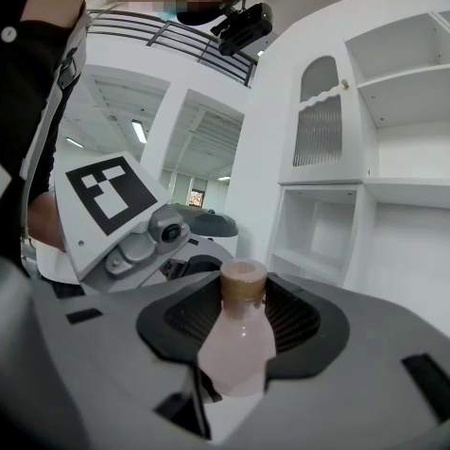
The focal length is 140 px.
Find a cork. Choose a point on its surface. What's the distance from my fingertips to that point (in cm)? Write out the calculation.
Where the fingertips would meet: at (235, 273), depth ~ 10.7 cm
Cork: at (242, 278), depth ~ 9.3 cm
Forward = object depth - fingertip depth = 9.3 - 10.7 = -1.4 cm
Right of the fingertips ~ 0.6 cm
Down from the fingertips ~ -0.3 cm
Straight-line distance = sqrt(forward**2 + right**2 + down**2) = sqrt((-1.4)**2 + 0.6**2 + (-0.3)**2) = 1.6 cm
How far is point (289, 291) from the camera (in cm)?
7.8
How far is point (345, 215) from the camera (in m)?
0.528
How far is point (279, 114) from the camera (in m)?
1.049
